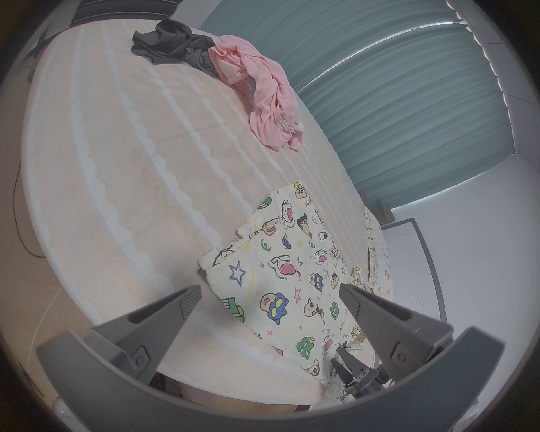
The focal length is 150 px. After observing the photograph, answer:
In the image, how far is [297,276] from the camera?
0.230 meters

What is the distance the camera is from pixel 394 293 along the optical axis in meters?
0.772

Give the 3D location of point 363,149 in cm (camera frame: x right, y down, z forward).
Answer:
(94.7, -67.4, 124.1)

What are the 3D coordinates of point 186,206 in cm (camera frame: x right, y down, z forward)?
(-9.9, -1.1, 15.8)

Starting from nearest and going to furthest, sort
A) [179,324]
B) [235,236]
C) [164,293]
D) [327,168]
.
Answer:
[179,324] → [164,293] → [235,236] → [327,168]

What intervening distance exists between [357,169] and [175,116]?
5.499ft

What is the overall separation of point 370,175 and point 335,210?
1.256m

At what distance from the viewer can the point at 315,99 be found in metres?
1.129

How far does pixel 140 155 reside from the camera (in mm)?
129

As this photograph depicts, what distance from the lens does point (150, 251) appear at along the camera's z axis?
0.382ft

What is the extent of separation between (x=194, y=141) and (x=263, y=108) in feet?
0.632

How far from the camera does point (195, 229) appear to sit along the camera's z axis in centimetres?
15.7

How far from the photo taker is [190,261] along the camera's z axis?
0.466 ft

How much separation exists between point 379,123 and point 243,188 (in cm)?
156.8

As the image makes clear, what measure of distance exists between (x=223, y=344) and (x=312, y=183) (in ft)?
1.498

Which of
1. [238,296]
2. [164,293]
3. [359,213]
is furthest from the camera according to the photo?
[359,213]

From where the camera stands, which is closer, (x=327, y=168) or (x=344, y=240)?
(x=344, y=240)

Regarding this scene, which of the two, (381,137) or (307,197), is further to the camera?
(381,137)

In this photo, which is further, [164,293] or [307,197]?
[307,197]

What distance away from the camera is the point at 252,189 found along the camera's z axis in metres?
0.250

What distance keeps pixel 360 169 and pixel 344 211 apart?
1.061m

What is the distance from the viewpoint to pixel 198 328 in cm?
11.9

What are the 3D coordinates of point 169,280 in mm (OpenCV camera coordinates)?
(-99, 64, 120)
